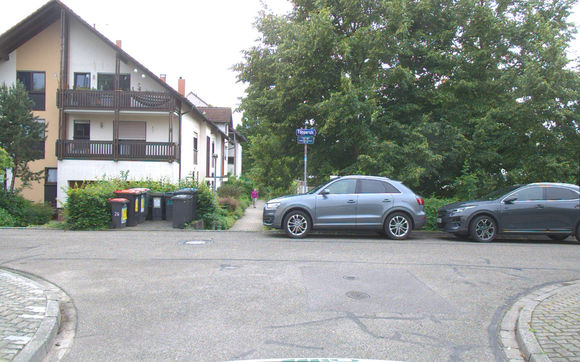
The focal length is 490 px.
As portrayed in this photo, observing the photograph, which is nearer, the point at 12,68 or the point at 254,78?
the point at 254,78

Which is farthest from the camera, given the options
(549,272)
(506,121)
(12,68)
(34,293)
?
(12,68)

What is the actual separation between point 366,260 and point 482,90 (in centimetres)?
1125

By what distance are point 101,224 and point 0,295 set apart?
8926 millimetres

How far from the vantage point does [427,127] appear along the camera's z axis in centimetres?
1631

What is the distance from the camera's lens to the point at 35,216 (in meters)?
24.6

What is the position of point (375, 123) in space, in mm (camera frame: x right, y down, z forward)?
(2881, -1849, 17389)

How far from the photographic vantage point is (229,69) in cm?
1903

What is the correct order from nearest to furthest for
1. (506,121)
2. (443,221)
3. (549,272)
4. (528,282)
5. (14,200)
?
1. (528,282)
2. (549,272)
3. (443,221)
4. (506,121)
5. (14,200)

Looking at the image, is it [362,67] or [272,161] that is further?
[272,161]

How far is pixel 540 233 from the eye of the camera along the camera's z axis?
12287mm

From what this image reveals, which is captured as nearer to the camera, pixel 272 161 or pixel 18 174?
pixel 272 161

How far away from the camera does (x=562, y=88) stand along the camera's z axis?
1522 centimetres

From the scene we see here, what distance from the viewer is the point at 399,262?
894 centimetres

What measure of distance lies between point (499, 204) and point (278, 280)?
749cm

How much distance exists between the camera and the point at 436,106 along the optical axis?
60.8ft

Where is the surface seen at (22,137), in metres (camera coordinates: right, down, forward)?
(-12.78, -1.84, 22.91)

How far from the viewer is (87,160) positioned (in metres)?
28.2

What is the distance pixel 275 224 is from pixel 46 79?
2315 cm

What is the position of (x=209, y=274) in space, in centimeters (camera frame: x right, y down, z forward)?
(-134, 145, 769)

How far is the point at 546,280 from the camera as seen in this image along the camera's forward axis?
309 inches

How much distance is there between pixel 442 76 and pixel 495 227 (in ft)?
21.8

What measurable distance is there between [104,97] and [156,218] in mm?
14473
